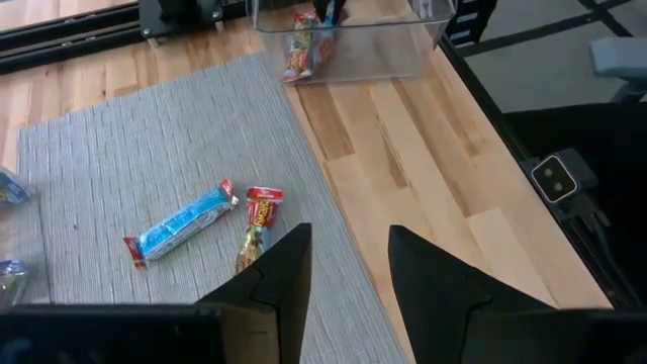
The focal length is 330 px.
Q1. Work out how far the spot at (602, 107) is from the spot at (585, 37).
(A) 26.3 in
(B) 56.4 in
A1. B

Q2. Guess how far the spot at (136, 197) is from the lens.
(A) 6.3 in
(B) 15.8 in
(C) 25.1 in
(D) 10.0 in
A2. B

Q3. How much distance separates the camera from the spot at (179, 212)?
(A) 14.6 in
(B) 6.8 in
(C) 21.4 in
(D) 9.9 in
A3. A

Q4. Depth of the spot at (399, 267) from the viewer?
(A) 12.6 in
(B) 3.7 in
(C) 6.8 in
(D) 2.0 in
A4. B

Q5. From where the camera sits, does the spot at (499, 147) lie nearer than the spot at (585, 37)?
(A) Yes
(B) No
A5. A

